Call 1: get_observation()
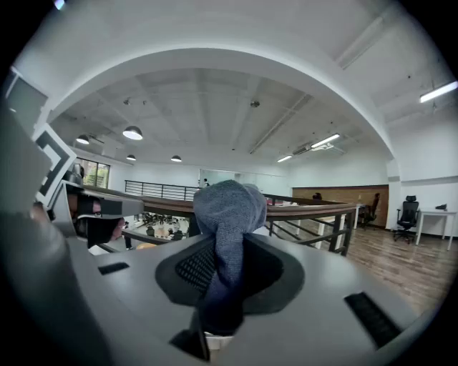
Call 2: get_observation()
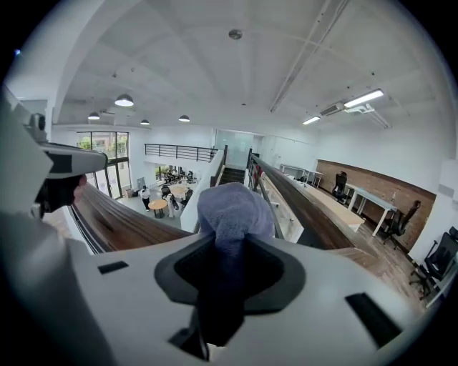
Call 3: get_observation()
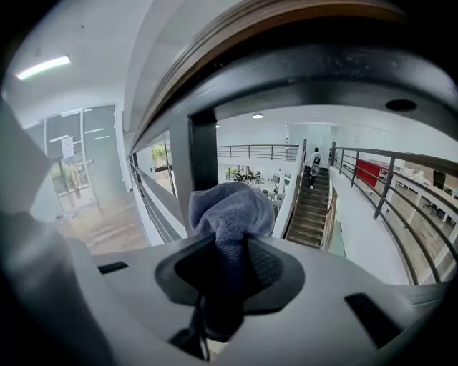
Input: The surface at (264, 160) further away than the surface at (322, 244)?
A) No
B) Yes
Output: B
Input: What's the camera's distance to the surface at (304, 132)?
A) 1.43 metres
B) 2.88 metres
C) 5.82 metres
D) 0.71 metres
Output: C
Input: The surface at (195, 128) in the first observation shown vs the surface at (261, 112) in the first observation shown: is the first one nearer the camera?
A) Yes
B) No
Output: B
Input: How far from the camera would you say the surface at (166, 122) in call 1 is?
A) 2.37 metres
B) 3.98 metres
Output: B
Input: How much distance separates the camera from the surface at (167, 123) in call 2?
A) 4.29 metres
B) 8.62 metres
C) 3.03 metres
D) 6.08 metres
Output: D
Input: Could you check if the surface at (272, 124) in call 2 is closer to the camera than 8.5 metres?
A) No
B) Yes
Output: B
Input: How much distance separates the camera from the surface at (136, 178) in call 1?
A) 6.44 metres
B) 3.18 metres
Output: A
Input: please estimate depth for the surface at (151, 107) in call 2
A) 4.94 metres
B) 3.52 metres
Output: A
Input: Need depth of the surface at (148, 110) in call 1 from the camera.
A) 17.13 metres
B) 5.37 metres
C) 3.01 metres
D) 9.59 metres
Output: C
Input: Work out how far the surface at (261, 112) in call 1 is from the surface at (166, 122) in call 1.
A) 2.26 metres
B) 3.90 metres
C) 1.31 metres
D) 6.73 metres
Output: B
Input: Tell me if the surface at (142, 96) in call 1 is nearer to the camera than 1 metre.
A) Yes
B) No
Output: B
